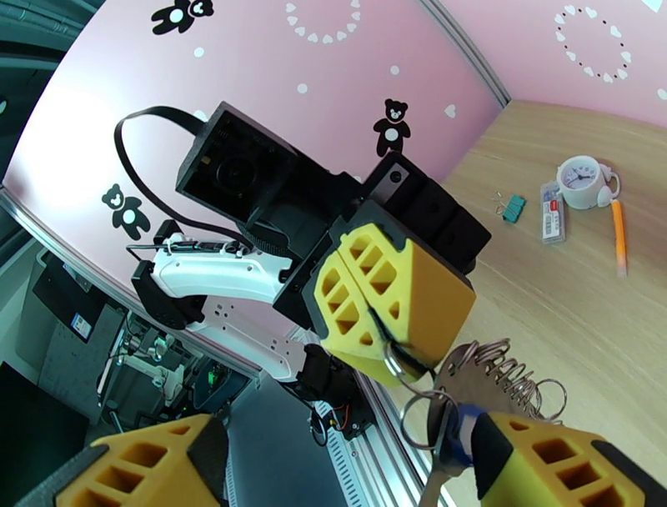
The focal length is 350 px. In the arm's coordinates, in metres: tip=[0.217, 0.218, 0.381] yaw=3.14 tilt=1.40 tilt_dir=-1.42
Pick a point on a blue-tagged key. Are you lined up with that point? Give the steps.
Blue-tagged key: at (450, 439)
Where the gripper would land if lowered straight down: (566, 487)
Offset right in the picture ~ 0.019 m (measured in the arm's xy plane; from this camera angle, the point appears left of the landing spot)
Offset up in the picture ~ -0.002 m
Picture right, in the arm's axes = (cos(yaw), sin(yaw)) = (cos(3.14), sin(3.14)) = (-1.000, 0.002)
Picture up, in the arm's axes = (-sin(yaw), cos(yaw)) = (-0.002, -1.000)
Move = offset right * picture right + offset up * picture up = 0.019 * (-1.000, 0.002) + (-0.002) * (-0.002, -1.000) = (-0.019, 0.002) m
Goal = tip + move = (0.217, 0.218) + (-0.019, 0.002) = (0.198, 0.220) m
Distance to move = sqrt((-0.019)**2 + 0.002**2) = 0.019 m
Lined up (within 0.02 m)? 0.019 < 0.02, so yes
